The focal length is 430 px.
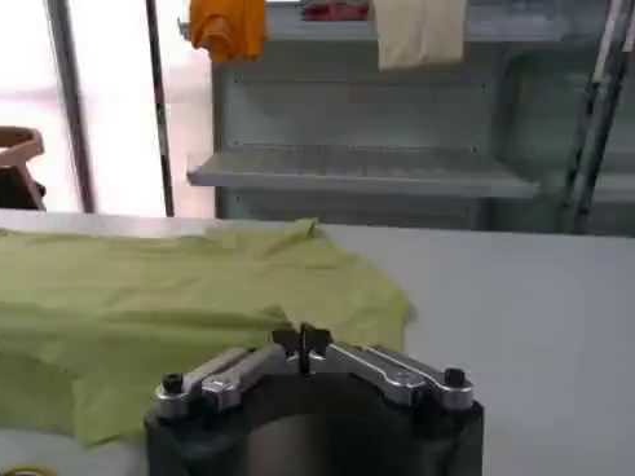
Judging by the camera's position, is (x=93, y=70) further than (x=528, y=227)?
Yes

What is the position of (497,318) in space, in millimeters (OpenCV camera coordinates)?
(157, 71, 383)

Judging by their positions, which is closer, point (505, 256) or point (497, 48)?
point (505, 256)

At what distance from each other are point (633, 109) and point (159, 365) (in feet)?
5.155

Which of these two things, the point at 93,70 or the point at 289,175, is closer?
the point at 289,175

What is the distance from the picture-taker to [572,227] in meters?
1.031

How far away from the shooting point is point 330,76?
138.4 centimetres

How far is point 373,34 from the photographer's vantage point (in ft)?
3.312

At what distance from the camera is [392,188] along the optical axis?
1.112 metres

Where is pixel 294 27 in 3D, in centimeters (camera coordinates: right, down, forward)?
(-5.7, -50.0, 102.6)

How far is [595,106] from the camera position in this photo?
0.933 m

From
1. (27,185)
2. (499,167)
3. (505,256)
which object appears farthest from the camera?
(27,185)

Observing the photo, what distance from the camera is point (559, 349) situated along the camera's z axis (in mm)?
343

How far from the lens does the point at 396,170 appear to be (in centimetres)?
119.6

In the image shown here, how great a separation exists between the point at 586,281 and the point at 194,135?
152.9 centimetres

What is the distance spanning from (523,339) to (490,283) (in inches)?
3.95

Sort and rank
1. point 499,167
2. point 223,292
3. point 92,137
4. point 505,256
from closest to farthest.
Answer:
point 223,292 → point 505,256 → point 499,167 → point 92,137

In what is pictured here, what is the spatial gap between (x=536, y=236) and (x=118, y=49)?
1.652 m

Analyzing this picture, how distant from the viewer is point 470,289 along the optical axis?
0.434 meters

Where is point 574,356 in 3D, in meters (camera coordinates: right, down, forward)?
(0.196, 0.091, 0.337)

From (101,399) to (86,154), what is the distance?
1.801 metres

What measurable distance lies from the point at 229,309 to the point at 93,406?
141mm

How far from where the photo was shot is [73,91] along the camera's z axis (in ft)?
5.528
